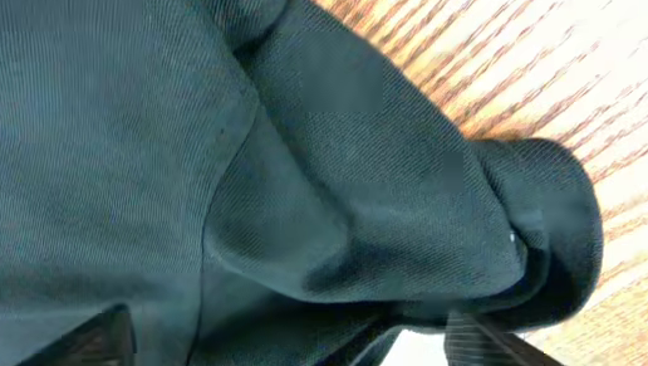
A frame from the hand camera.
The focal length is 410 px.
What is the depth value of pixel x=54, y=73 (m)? 0.110 m
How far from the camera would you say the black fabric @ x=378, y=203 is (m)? 0.127 m
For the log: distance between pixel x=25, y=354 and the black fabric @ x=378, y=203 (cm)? 16.6 cm
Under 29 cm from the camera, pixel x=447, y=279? Yes
